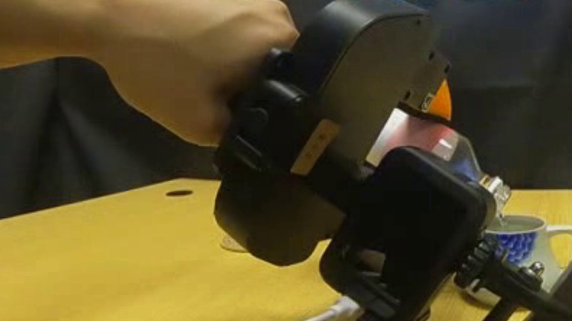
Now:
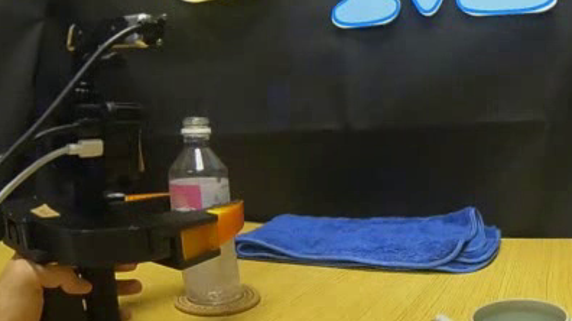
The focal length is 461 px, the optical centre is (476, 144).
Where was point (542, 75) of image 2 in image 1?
[530, 47]
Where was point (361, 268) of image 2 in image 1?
hidden
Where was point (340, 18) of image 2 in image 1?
out of view
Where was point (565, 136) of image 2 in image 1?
[551, 99]
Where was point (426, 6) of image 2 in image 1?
out of view
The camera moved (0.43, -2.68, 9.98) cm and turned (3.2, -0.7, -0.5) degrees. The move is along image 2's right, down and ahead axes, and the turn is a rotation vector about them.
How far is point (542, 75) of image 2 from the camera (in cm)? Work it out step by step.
Match in image 1: (530, 47)
Lens distortion: too large to triangulate
Depth ≈ 65.5 cm
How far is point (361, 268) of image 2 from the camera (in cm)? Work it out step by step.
Match in image 1: hidden, so can't triangulate
Depth ≈ 52.8 cm
